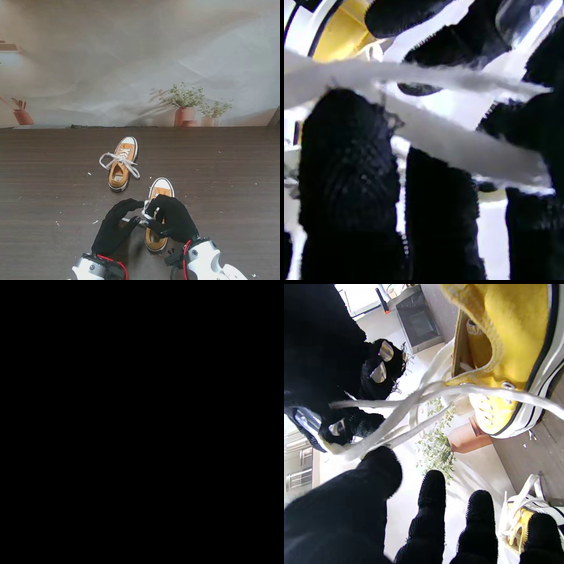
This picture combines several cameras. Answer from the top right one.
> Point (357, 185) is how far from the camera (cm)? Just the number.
9.1
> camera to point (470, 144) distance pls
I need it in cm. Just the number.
10.4
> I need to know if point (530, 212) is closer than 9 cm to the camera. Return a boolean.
false
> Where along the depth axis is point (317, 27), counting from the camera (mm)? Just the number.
281
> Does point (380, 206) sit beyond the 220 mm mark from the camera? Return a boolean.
false
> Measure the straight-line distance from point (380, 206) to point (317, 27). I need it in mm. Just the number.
213
